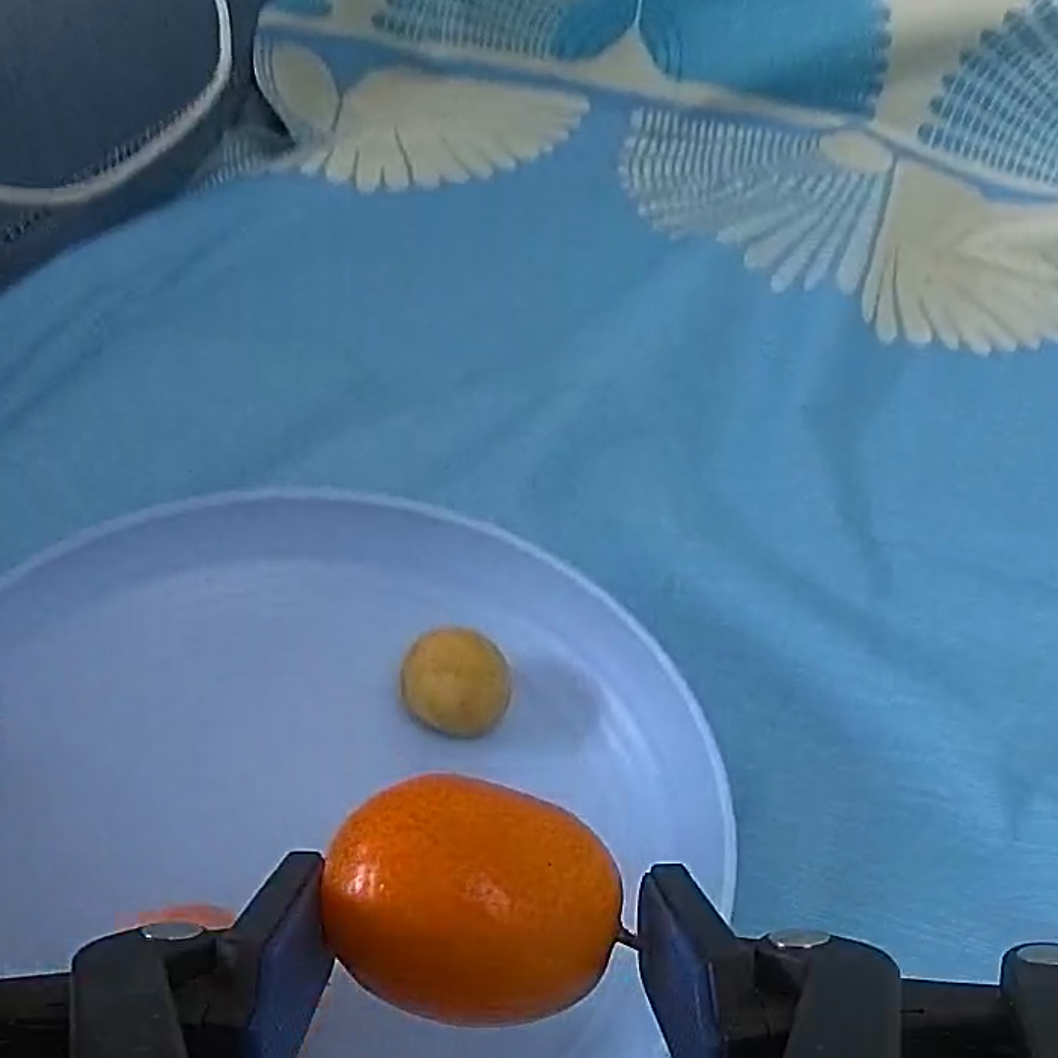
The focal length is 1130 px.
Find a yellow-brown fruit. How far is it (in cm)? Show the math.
Location: (452, 681)
Edges: (400, 682), (513, 682)
Size in the image = 513 - 400 = 113 px
True size ≈ 2.7 cm
Distance = focal length * true size / size in the image = 1130 * 2.7 / 113 = 27.0 cm
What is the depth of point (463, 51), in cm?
55.0
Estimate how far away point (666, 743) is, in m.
0.258
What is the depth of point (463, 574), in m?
0.295
